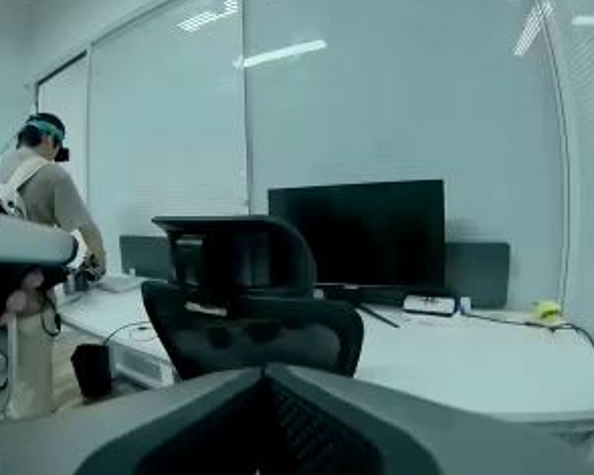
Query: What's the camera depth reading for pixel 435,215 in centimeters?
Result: 95.9
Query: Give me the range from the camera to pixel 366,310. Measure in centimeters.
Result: 110.5
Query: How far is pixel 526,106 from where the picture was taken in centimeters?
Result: 92.2
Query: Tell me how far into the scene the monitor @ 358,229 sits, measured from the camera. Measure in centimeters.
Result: 104.1
